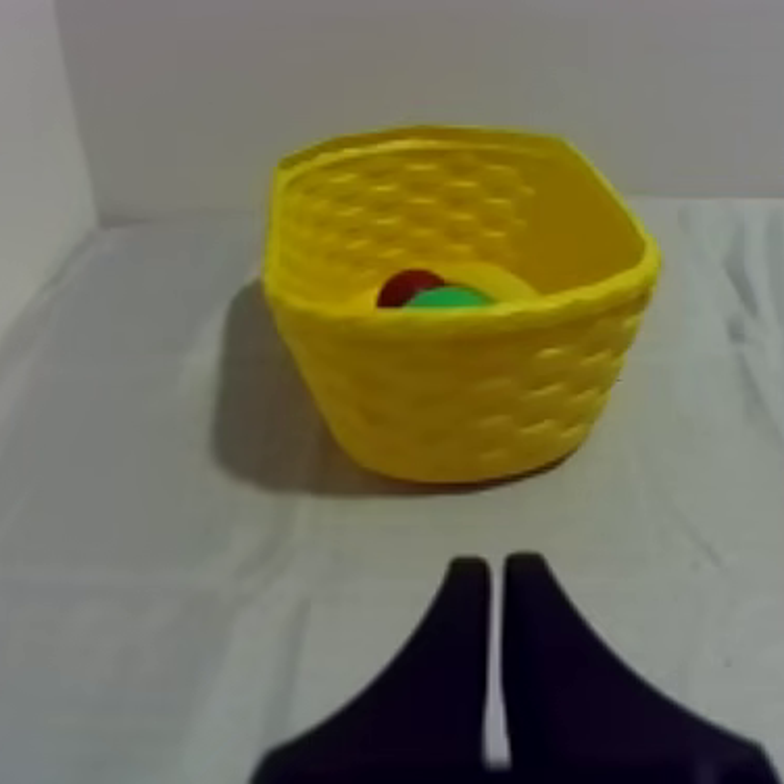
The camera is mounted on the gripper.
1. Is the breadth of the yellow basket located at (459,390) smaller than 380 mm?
yes
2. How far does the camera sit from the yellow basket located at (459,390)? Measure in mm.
356 mm
